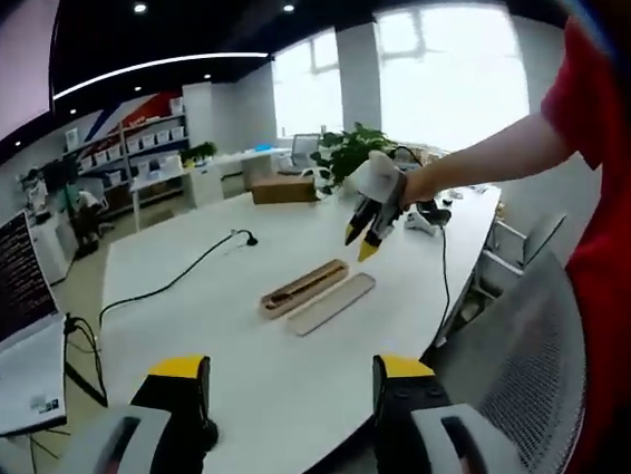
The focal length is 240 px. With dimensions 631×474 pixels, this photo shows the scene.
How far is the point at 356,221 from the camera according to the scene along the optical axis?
0.460 metres

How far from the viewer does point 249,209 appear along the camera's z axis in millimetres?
1068

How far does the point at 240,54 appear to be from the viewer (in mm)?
3271

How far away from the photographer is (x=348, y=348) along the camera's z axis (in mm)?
389

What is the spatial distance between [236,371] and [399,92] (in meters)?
3.101

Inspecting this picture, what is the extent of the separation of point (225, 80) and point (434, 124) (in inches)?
204.40

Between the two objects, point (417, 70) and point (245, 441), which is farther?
point (417, 70)

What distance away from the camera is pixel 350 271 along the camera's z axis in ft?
1.977

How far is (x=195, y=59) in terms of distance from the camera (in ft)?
11.677

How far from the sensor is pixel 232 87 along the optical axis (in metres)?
4.960

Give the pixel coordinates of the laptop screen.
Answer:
(2, 279)

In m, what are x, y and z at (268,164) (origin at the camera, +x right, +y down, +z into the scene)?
(-0.730, -1.142, 3.533)

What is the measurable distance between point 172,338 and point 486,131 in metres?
2.846

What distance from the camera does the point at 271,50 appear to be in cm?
359.1

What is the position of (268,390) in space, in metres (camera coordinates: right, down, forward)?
(-0.072, 0.244, 0.313)

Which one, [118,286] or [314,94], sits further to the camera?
[314,94]

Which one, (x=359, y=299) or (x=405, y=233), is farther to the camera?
(x=405, y=233)

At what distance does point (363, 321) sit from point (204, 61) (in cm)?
590.8
